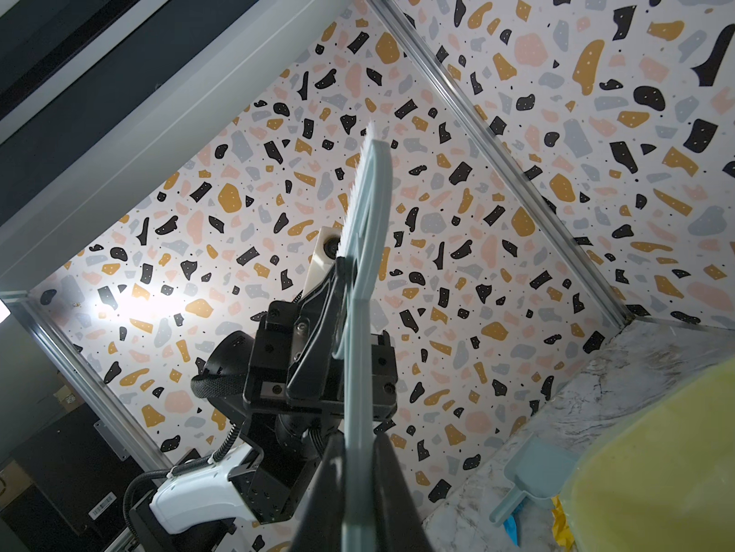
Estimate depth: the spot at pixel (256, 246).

~73.9 cm

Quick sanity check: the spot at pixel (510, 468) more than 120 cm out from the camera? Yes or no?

no

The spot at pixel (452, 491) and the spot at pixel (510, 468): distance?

~19.8 cm

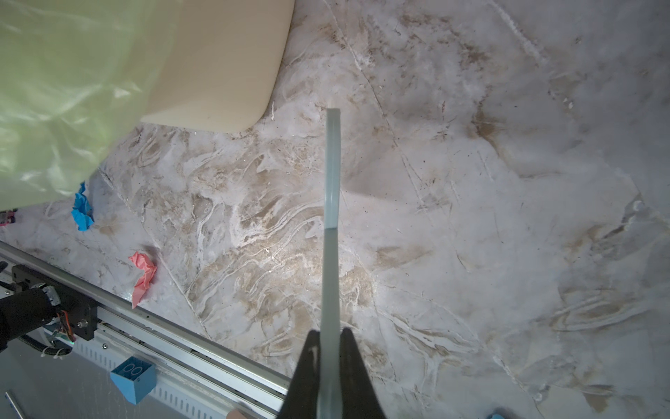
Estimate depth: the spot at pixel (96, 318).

~39.9 cm

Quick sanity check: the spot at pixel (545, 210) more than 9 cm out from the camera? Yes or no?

yes

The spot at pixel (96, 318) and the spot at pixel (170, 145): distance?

~32.7 cm

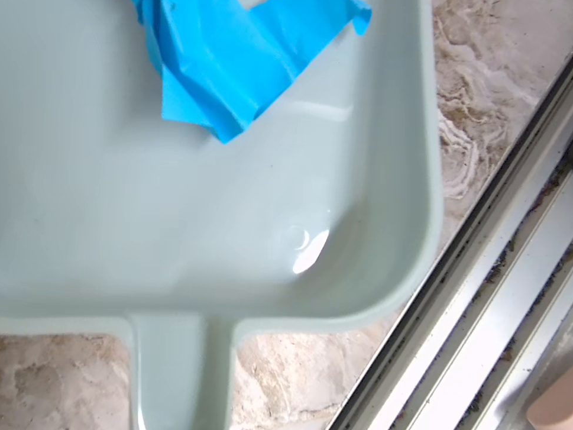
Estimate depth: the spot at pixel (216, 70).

~9.4 cm

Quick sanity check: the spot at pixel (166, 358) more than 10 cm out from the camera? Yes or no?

no

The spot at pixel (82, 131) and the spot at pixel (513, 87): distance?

~26.3 cm

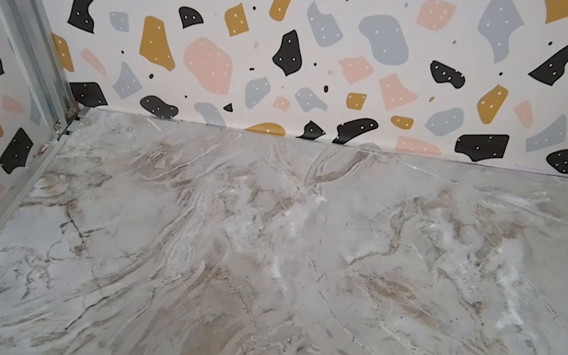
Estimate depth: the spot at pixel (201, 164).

~42.4 cm

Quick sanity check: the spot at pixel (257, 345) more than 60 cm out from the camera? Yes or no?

no

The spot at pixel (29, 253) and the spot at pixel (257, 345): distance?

~21.9 cm

